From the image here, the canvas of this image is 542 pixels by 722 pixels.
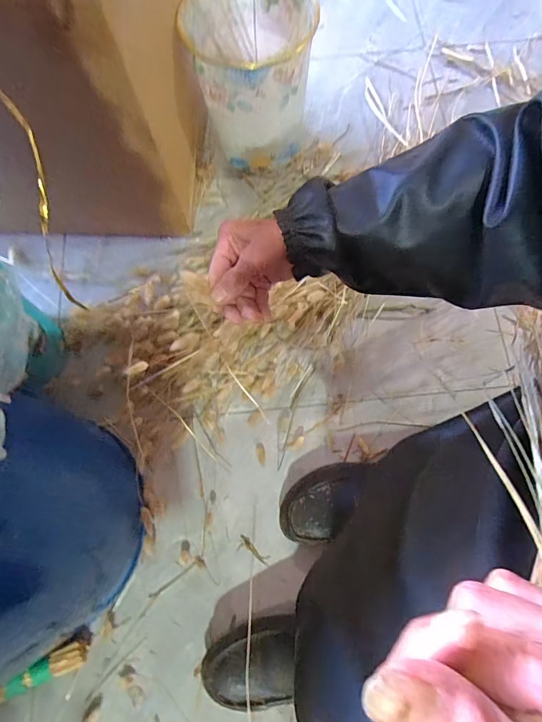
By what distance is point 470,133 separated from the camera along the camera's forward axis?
0.346m

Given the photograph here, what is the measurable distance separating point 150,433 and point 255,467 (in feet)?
0.582

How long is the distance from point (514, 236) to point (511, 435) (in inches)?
6.47

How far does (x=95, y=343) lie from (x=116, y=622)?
1.449 feet

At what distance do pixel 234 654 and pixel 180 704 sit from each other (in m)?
0.126

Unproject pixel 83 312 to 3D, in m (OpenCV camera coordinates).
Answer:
(-0.349, -0.089, 0.789)

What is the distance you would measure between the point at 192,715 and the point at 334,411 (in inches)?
19.26

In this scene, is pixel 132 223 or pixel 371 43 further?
pixel 371 43

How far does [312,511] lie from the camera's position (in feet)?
1.966

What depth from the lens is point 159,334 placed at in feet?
2.305

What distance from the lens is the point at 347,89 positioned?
951 mm

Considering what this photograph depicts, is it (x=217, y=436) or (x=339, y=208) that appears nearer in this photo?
(x=339, y=208)

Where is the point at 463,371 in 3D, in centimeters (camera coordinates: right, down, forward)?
(33.9, 1.9, 71.1)

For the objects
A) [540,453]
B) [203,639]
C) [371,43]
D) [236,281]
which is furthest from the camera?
[371,43]

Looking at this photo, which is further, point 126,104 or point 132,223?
point 132,223

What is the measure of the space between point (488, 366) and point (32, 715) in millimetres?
877

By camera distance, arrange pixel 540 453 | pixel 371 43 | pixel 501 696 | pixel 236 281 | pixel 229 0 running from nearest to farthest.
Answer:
pixel 501 696 → pixel 540 453 → pixel 236 281 → pixel 229 0 → pixel 371 43

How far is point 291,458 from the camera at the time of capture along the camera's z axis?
0.669 m

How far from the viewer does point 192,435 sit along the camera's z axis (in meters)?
0.675

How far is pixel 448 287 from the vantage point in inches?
17.35

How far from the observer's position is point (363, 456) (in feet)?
2.206

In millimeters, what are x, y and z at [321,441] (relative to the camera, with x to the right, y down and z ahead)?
(86, 137, 687)

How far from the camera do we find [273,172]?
2.826 ft
